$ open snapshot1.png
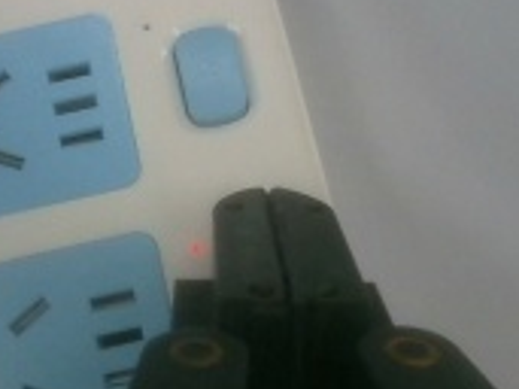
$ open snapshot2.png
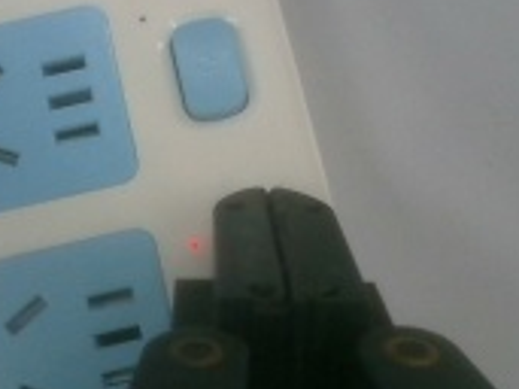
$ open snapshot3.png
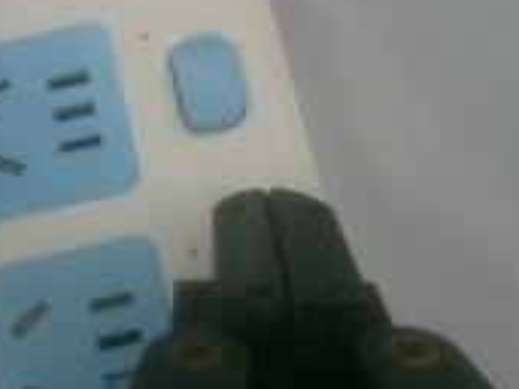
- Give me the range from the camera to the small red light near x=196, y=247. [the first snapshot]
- Its depth is about 4.4 in.
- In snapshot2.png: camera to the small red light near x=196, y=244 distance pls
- I'd estimate 4.3 in.
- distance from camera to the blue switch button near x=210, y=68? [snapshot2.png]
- Close to 4.5 in.
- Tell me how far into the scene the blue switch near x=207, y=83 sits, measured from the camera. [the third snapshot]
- 4.7 in, roughly.
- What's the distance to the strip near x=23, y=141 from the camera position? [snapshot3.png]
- Around 4.6 in.
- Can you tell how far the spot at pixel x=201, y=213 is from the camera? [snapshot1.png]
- Roughly 4.4 in from the viewpoint.
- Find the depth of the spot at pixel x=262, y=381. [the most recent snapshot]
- Maybe 3.1 in.
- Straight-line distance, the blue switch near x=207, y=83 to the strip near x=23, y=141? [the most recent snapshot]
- Estimated: 1.4 in.
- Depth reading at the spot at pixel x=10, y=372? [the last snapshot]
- 4.3 in.
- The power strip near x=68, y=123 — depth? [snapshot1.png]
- Somewhere near 4.5 in.
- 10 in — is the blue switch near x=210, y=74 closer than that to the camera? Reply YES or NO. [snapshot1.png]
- YES
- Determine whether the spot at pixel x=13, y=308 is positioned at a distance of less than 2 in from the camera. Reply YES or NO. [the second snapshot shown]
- NO
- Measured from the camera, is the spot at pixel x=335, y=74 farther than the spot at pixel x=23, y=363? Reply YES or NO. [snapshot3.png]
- YES
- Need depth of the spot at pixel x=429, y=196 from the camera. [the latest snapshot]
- The depth is 6.0 in.
